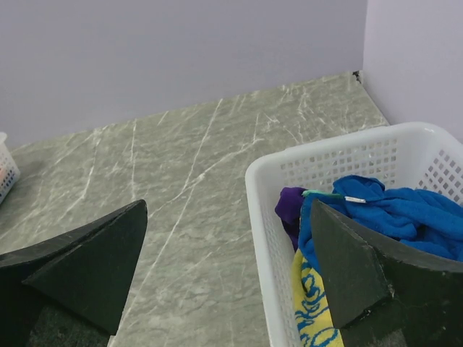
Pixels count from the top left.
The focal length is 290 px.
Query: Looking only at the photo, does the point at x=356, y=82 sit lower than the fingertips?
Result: No.
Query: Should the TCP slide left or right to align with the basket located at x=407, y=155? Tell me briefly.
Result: Confirmed: right.
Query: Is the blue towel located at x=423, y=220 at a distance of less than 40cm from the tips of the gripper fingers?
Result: Yes
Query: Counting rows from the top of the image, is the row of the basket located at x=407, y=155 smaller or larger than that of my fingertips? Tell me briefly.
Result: The row number is smaller for the basket located at x=407, y=155.
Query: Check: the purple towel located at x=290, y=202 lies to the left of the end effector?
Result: No
